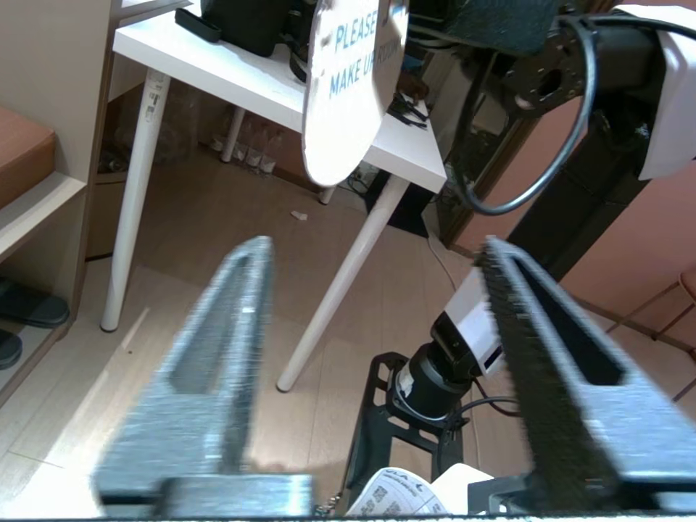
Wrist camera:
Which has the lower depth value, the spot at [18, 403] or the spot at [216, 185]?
the spot at [18, 403]
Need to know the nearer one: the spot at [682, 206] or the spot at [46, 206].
the spot at [46, 206]
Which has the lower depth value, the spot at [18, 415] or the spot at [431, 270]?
the spot at [18, 415]
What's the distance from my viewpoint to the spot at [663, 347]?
2.49 metres
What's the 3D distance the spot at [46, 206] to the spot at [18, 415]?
0.45 metres
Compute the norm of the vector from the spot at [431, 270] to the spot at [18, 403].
1.63 metres
